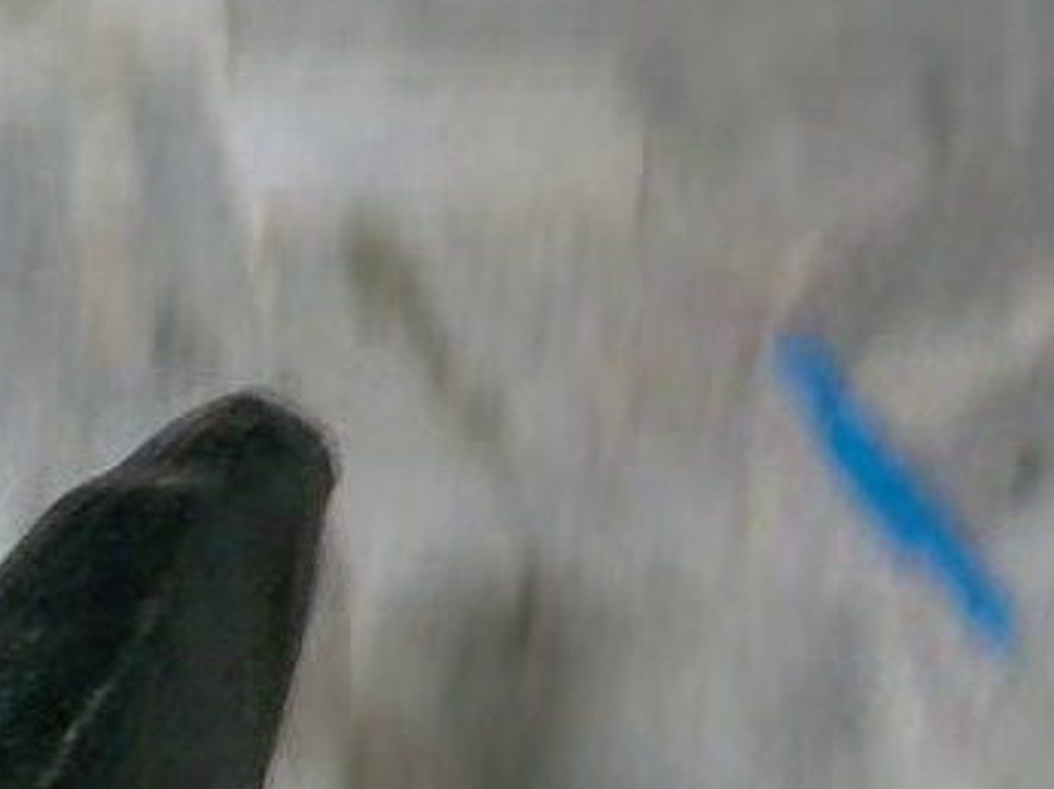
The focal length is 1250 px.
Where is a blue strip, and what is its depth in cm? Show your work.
Pixel: (894, 491)
Endpoints: (777, 343), (1013, 642)
Size in pixels = sqrt((1013 - 777)**2 + (642 - 343)**2) = 381 px
True size ~ 23.3 cm
Distance = focal length * true size / size in pixels = 1250 * 23.3 / 381 = 76.4 cm
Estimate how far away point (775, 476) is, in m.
0.764
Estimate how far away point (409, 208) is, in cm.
79.5
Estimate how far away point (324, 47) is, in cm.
82.0
